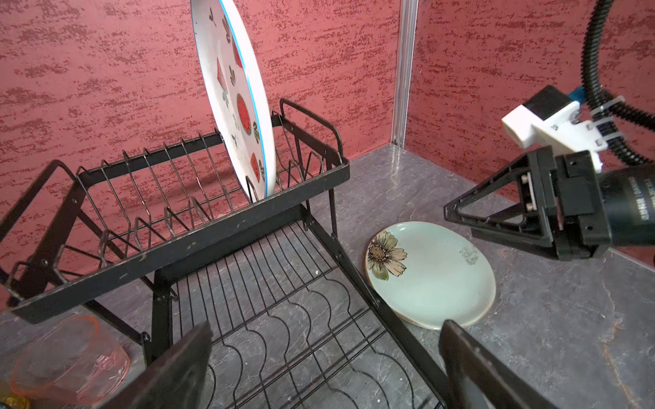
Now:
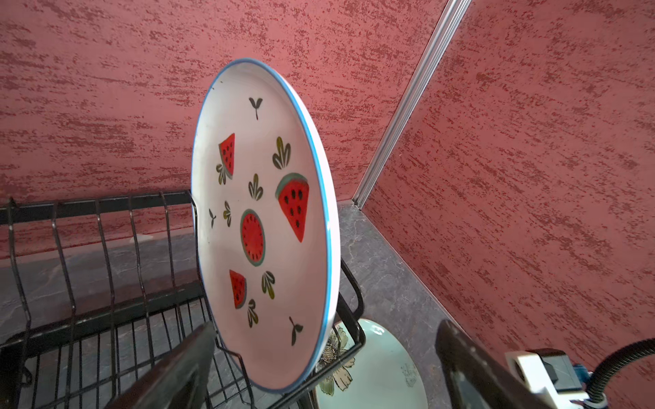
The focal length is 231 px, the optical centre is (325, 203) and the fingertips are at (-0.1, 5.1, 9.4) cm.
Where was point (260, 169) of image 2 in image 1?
[229, 58]
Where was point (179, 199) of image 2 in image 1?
[214, 141]
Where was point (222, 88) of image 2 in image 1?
[199, 27]
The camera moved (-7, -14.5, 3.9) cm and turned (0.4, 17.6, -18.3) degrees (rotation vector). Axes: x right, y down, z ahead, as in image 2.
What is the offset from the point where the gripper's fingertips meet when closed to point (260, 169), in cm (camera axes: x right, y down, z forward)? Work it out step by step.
In image 1: (229, 58)
Lens distortion: small
Corrected for the turn = (229, 58) rotated by (-0.4, -17.6, 18.3) degrees = (197, -2)
Disparity in y = -2 − 169 = -171 px
Pixels from centre = -2 − 203 = -205 px
Depth = (focal length × move down − pixels from centre × move ahead) / disparity = (231 × (-14.5) − (-205) × 3.9) / (-171) = (-3349.5 − (-799.5)) / (-171) = -2550 / (-171) = 14.9 cm
Right of the camera ≈ -4.2 cm
Down from the camera ≈ -2.0 cm
Offset = (right, down, depth) − fingertips = (-4.2, -2.0, 14.9) − (-0.1, 5.1, 9.4) = (-4.1, -7.1, 5.5) cm
Between the fingers? no
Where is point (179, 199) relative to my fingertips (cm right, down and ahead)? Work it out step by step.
In image 1: (214, 141)
Lens distortion: small
Corrected for the turn = (214, 141) rotated by (-0.4, -17.6, 18.3) degrees = (143, 78)
Disparity in y = 78 − 199 = -121 px
Pixels from centre = 78 − 203 = -125 px
Depth = (focal length × move down − pixels from centre × move ahead) / disparity = (231 × (-14.5) − (-125) × 3.9) / (-121) = (-3349.5 − (-487.5)) / (-121) = -2862 / (-121) = 23.7 cm
Right of the camera = (x − centre x) × depth / focal length = (179 − 325) × 23.7 / 231 = -15.0 cm
Down from the camera = (y − centre y) × depth / focal length = (199 − 203) × 23.7 / 231 = -0.4 cm
Offset = (right, down, depth) − fingertips = (-15.0, -0.4, 23.7) − (-0.1, 5.1, 9.4) = (-14.9, -5.5, 14.3) cm
Between the fingers? no
